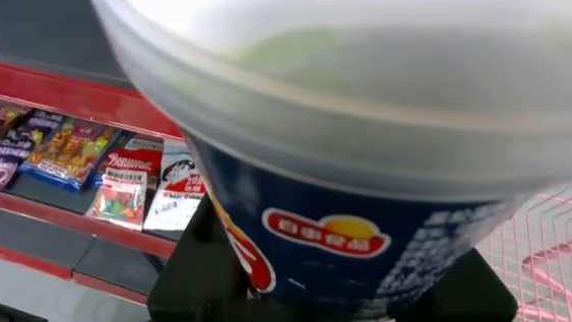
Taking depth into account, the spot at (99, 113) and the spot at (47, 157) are 53.0 cm apart.
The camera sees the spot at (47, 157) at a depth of 72.6 cm.
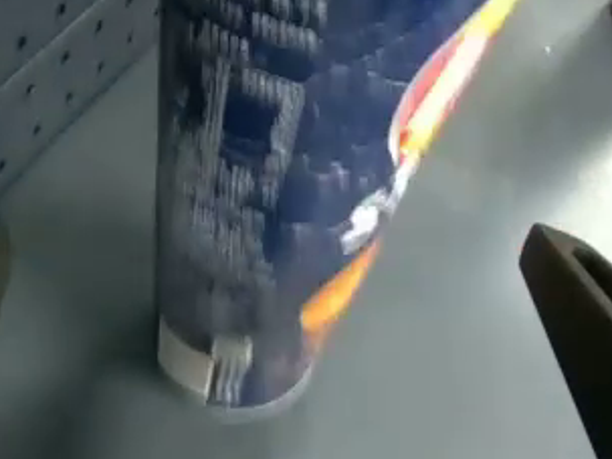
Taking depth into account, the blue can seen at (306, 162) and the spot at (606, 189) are 26.1 cm apart.
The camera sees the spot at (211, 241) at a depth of 16.1 cm.
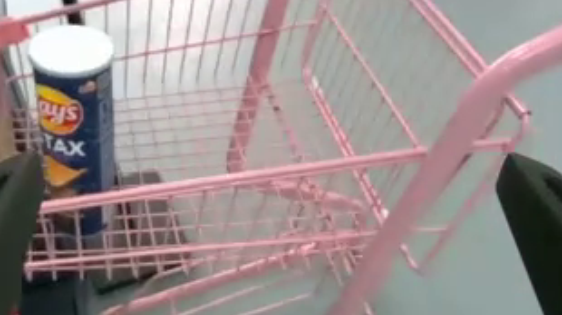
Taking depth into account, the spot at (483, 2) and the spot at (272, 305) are 149.2 cm apart.
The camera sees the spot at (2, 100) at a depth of 62.0 cm.
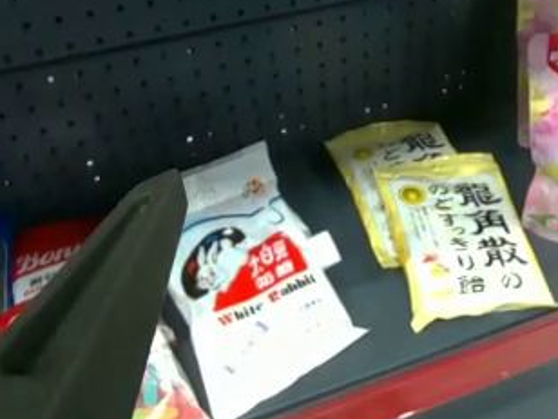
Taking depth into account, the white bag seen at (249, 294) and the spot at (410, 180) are 20.1 cm apart.
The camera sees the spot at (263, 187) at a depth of 56.8 cm.
